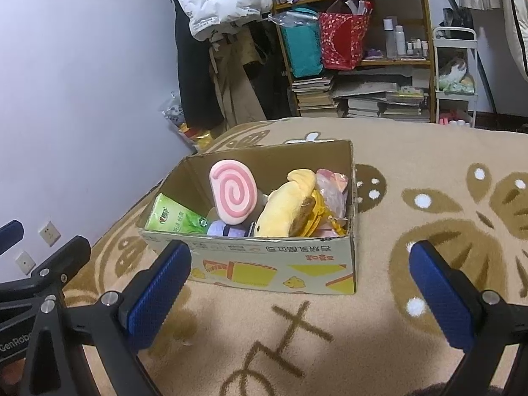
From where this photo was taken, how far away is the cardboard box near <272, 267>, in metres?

The depth is 0.241 metres.

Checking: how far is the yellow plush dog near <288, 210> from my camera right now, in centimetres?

Looks like 25.0 centimetres.

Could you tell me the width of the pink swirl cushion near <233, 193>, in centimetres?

5.6 centimetres or so.

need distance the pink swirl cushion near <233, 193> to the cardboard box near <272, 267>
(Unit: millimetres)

About 106 millimetres, straight-line.

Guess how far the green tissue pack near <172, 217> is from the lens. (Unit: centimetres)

The camera is 27.7 centimetres from the green tissue pack near <172, 217>.

